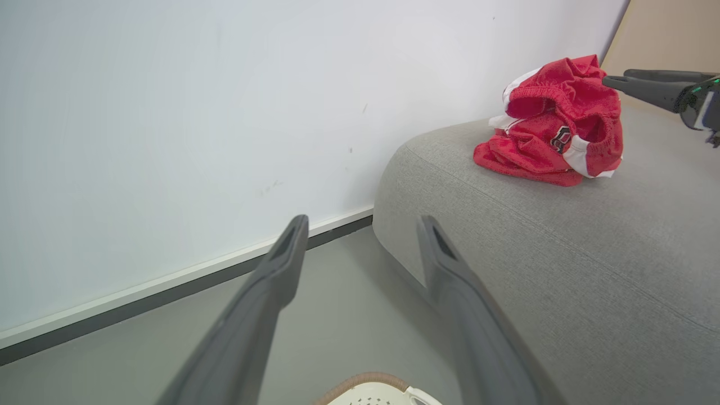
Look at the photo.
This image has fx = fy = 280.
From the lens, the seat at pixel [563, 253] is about 33.3 centimeters away.
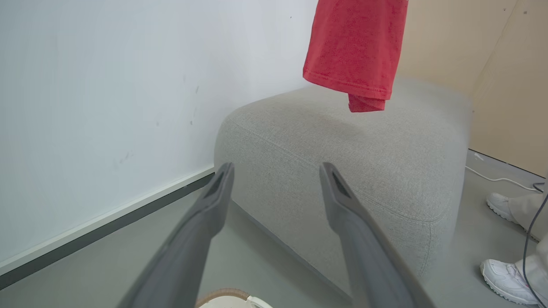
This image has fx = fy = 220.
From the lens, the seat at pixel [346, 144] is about 44.8 centimeters away.
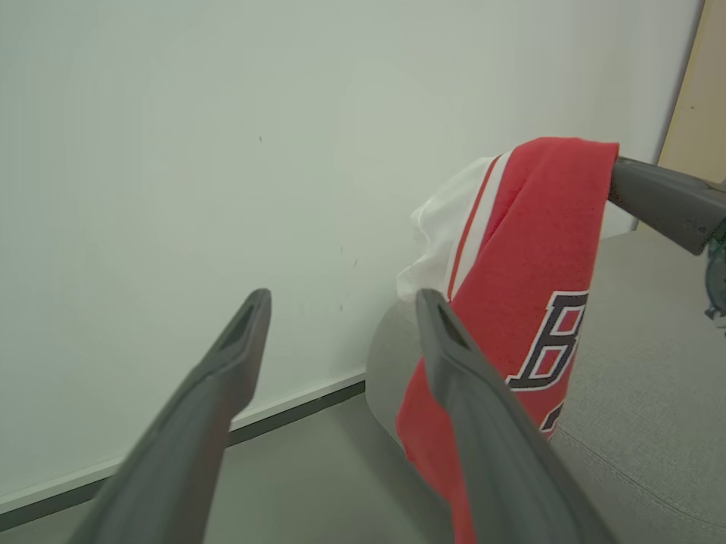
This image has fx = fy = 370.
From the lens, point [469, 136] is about 82.3 centimeters away.
